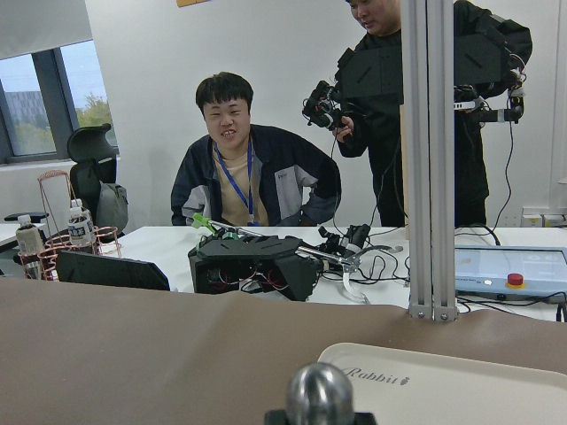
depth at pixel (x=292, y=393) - 6 inches
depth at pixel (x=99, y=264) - 38 inches
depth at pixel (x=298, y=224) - 69 inches
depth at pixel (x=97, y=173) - 98 inches
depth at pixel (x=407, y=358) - 21 inches
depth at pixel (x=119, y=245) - 55 inches
